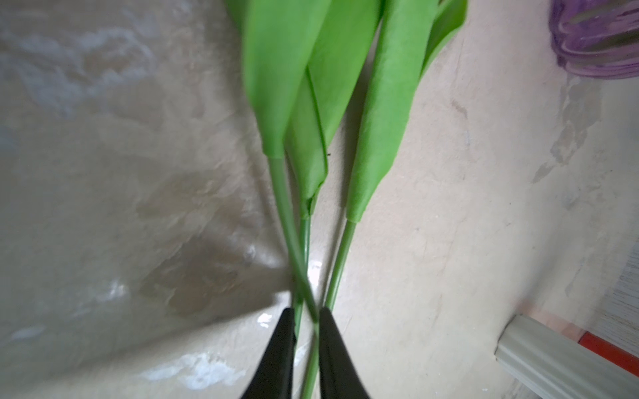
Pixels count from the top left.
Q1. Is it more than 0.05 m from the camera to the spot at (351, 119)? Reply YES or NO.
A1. YES

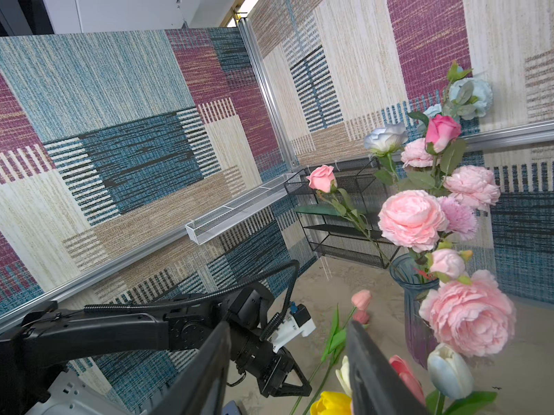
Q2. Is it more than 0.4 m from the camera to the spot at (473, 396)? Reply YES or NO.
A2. NO

